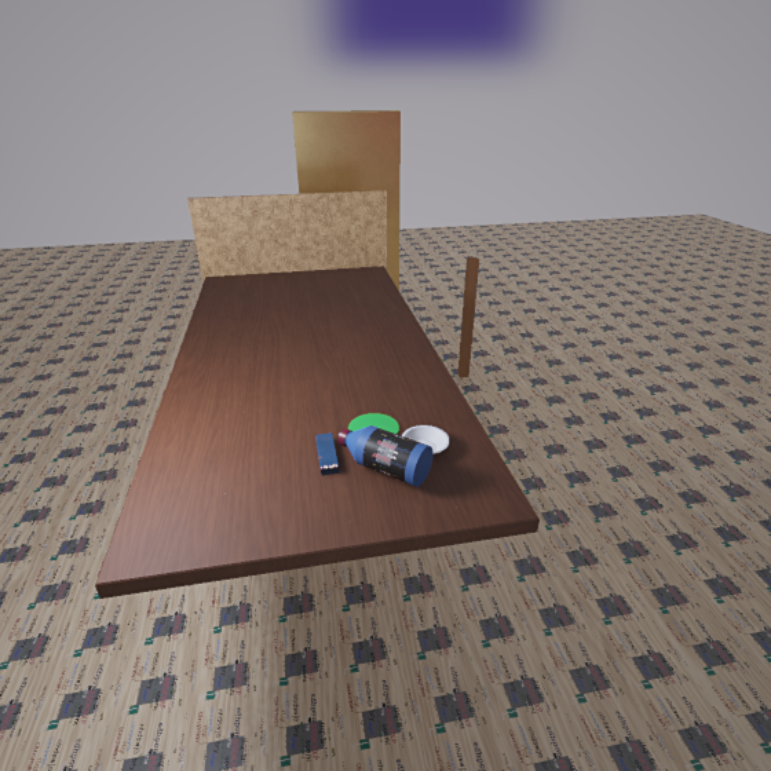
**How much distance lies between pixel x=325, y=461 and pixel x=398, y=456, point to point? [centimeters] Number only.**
13.4

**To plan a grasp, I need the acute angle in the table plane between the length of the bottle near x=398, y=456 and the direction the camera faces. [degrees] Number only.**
59

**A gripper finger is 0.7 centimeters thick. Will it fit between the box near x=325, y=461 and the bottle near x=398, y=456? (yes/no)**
yes

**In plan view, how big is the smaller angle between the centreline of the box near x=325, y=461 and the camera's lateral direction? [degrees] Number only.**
78

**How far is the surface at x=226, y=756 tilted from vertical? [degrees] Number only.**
90

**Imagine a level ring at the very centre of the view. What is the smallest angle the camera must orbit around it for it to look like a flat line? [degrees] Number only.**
30

